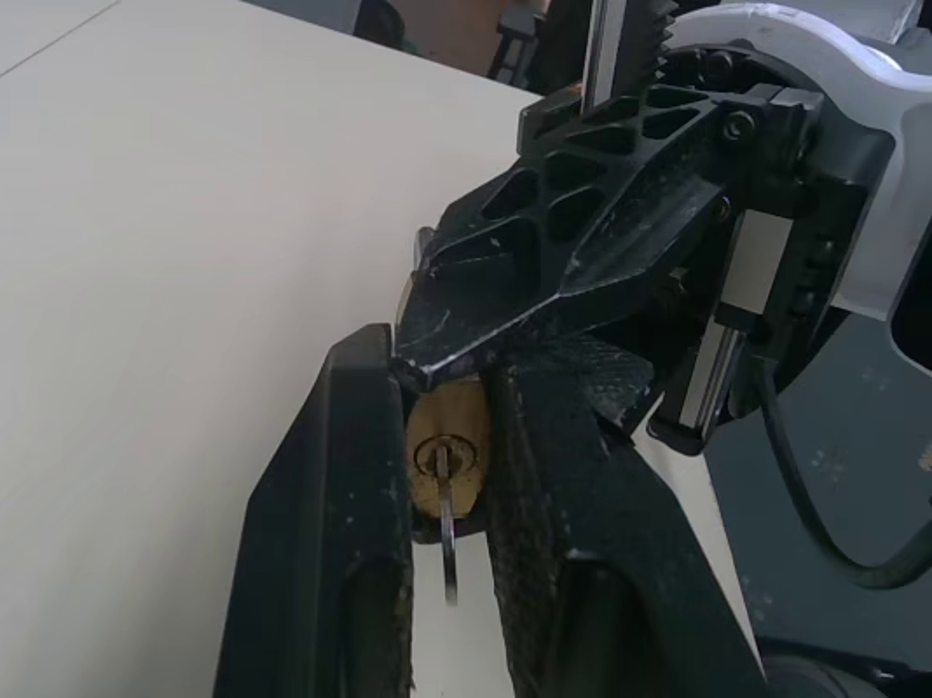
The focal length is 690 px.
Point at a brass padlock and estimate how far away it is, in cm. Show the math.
Pixel: (447, 426)
Edge pixels: (447, 383), (447, 519)
Apparent span = 519 - 383 = 136 px
Real span: about 1.6 cm
Depth = focal length * real span / apparent span = 690 * 1.6 / 136 = 8.1 cm
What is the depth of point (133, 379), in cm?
24.7
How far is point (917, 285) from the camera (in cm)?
11.8
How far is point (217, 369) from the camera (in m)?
0.262
